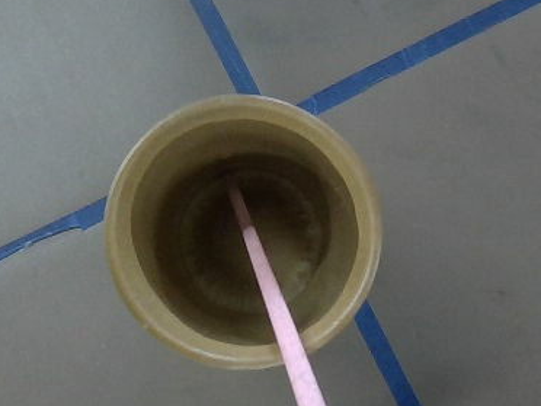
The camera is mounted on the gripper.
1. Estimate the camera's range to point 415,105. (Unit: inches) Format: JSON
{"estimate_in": 13.2}
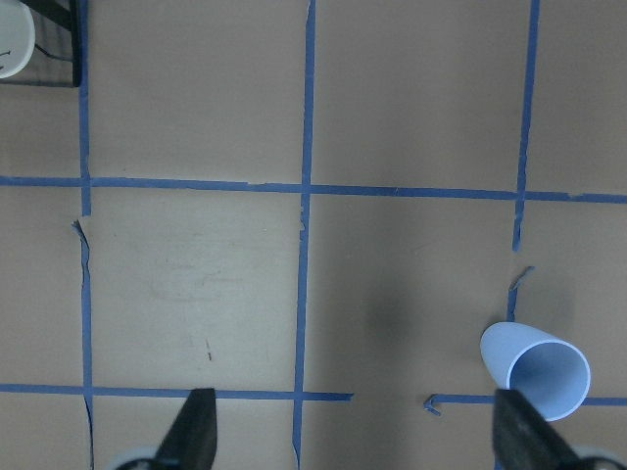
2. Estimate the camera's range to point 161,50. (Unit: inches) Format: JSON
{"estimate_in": 19.1}
